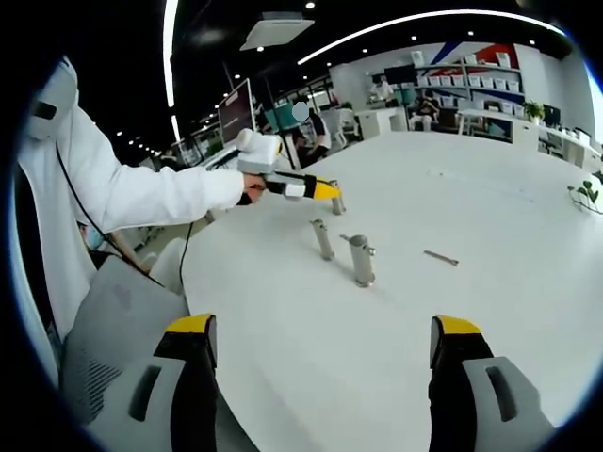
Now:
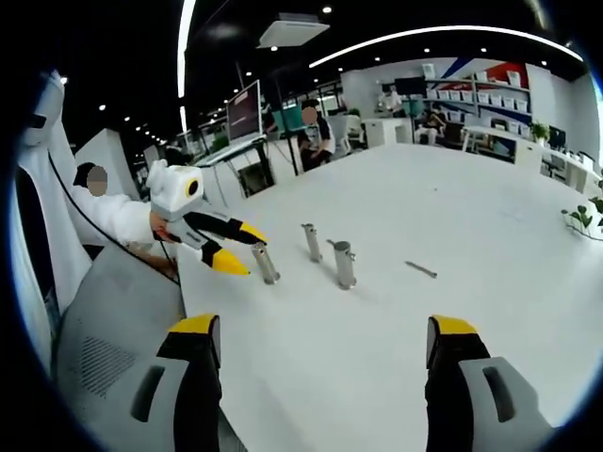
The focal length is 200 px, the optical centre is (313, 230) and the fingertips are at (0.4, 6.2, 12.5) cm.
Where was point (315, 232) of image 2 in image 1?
[325, 228]
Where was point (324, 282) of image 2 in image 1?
[339, 280]
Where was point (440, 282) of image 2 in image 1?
[462, 271]
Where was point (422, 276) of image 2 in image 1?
[442, 265]
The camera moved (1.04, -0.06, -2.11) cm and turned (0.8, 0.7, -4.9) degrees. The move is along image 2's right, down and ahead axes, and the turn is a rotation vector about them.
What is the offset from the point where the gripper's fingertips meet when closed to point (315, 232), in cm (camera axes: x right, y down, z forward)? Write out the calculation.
Match in image 1: (325, 228)
Lens distortion: small
Without the rotation = (325, 228) rotated by (-0.8, -0.7, 4.9) degrees = (323, 232)
Shift in x = 323 − 315 = 8 px, too small to triangulate
Depth by eye ≈ 28.2 cm
Right of the camera = (x − centre x) × depth ÷ focal length = (315 − 313) × 28.2 ÷ 200 = 0.3 cm
Down from the camera = (y − centre y) × depth ÷ focal length = (232 − 230) × 28.2 ÷ 200 = 0.3 cm
Offset = (right, down, depth) − fingertips = (0.3, 0.3, 28.2) − (0.4, 6.2, 12.5) = (-0.1, -5.9, 15.7) cm
Between the fingers? no
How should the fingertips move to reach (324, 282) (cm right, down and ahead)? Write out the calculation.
Match in image 1: (339, 280)
Lens distortion: small
Without the rotation = (339, 280) rotated by (-0.8, -0.7, 4.9) degrees = (332, 285)
Shift in x = 332 − 324 = 8 px, too small to triangulate
Depth by eye ≈ 27.0 cm
Right of the camera ≈ 1.5 cm
Down from the camera ≈ 7.2 cm
Offset = (right, down, depth) − fingertips = (1.5, 7.2, 27.0) − (0.4, 6.2, 12.5) = (1.1, 1.0, 14.5) cm
Between the fingers? no
